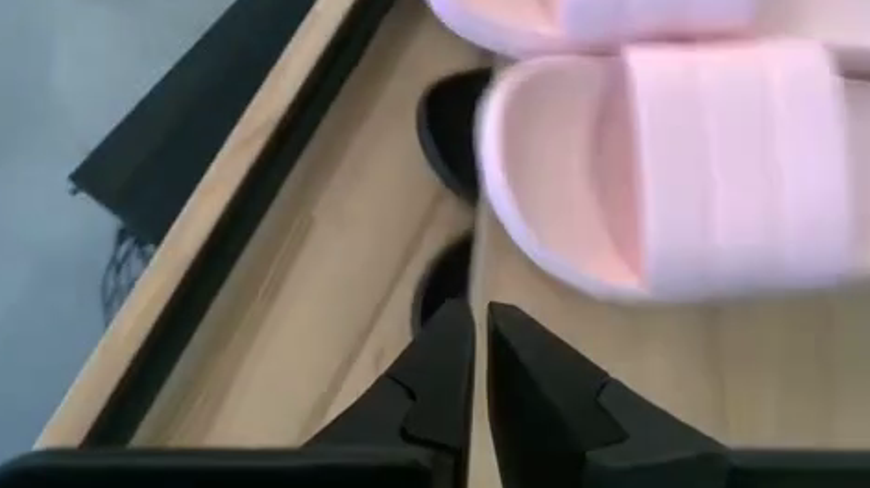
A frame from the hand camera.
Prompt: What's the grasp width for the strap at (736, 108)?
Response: Approx. 80mm.

